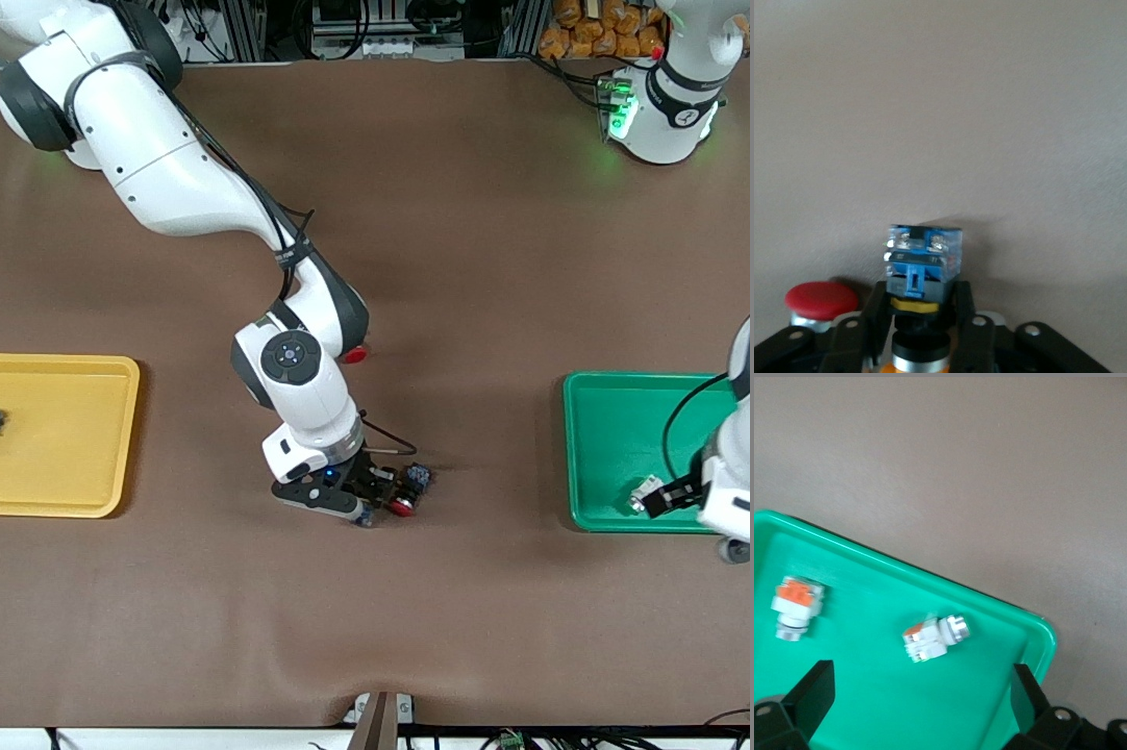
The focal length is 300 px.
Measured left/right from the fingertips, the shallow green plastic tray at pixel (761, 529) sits 175 mm to the left.
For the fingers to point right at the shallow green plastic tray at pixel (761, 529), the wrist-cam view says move up.
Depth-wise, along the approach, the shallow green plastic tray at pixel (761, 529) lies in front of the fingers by 149 mm.
